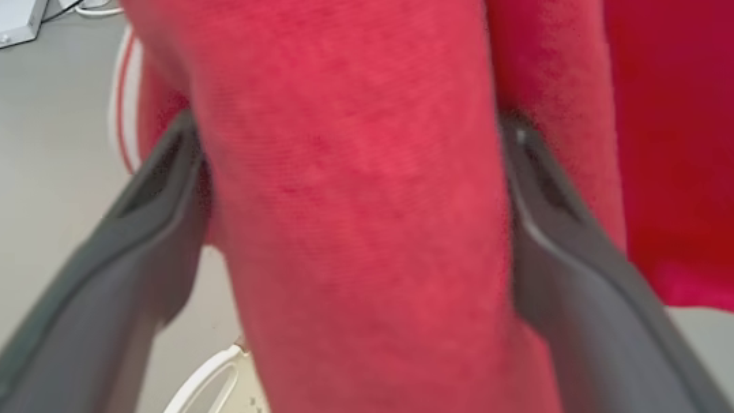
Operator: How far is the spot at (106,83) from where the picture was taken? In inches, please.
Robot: 39.1 inches.
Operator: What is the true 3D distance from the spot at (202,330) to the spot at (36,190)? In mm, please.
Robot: 347 millimetres.
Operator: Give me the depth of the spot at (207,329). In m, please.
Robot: 0.684 metres.
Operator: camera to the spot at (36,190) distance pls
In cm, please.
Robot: 85.8 centimetres.
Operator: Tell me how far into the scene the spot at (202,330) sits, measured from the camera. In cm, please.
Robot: 68.4 centimetres.
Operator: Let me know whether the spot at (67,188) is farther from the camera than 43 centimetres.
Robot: Yep.
